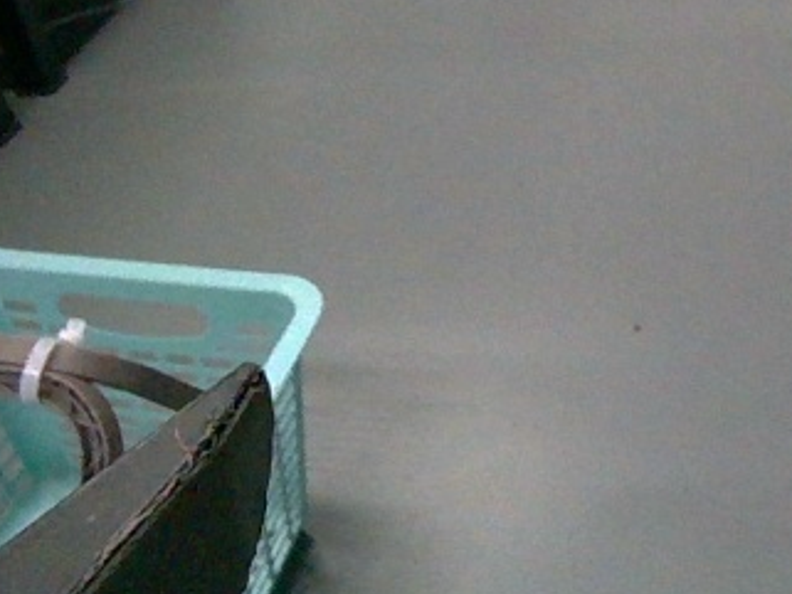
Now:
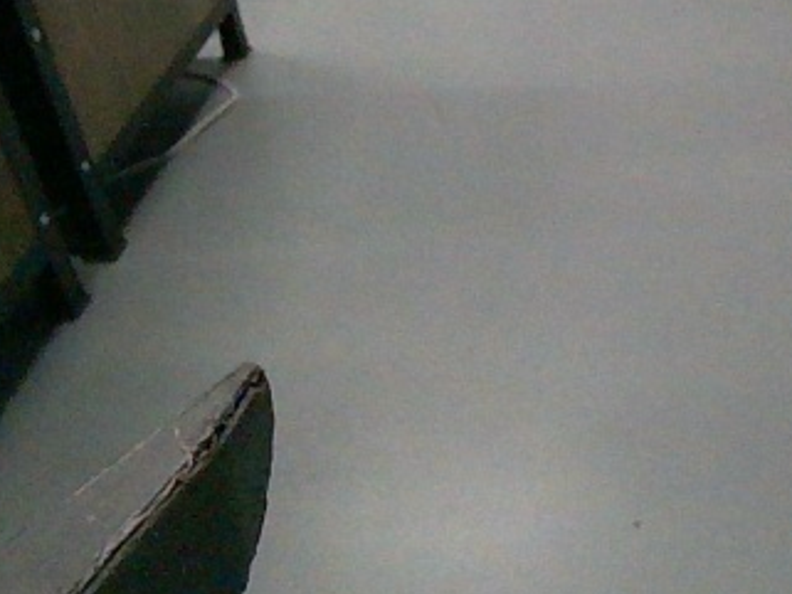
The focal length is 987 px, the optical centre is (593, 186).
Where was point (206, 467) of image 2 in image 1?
on the gripper
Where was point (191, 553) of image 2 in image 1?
on the gripper
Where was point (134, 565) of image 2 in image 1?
on the gripper
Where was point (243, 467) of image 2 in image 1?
on the gripper
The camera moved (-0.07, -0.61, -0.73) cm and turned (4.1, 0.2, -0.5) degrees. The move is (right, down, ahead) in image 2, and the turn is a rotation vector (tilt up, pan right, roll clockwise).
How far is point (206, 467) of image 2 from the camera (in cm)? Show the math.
Same point in image 1: it moves with the camera, so can't triangulate
Depth ≈ 8.2 cm
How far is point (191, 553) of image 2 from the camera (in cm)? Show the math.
Same point in image 1: it moves with the camera, so can't triangulate
Depth ≈ 8.1 cm
